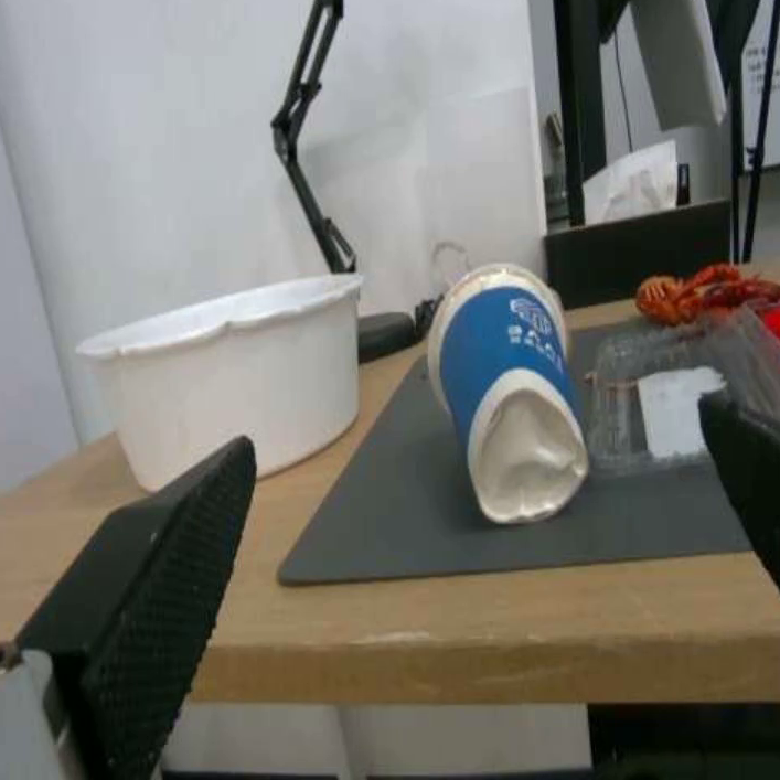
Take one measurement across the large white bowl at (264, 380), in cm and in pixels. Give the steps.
Actual size: about 18.5 cm
Edges: (114, 422), (356, 355)
Size in the image = sqrt((356 - 114)^2 + (422 - 355)^2) = 251 px
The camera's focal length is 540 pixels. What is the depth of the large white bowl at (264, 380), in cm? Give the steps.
Distance from the camera = focal length * actual size / size in the image = 540 * 18.5 / 251 = 39.8 cm
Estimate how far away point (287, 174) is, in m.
0.882
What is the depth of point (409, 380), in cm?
56.5
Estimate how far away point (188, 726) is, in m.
1.131
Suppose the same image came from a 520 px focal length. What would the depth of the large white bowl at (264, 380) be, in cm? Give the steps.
Distance from the camera = focal length * actual size / size in the image = 520 * 18.5 / 251 = 38.3 cm
